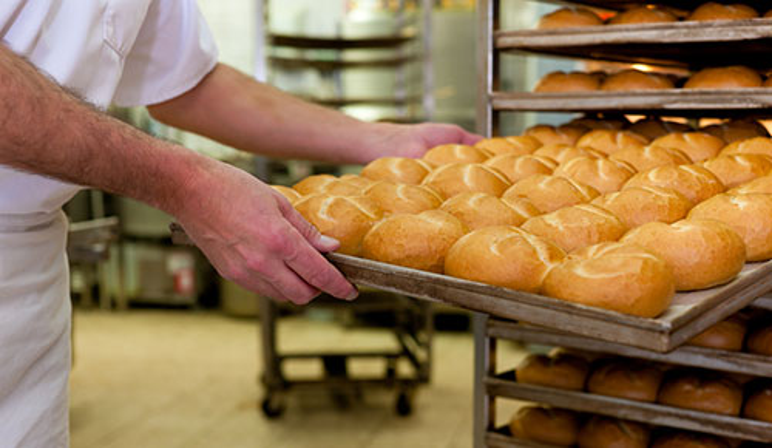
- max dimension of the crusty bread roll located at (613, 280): 100 millimeters
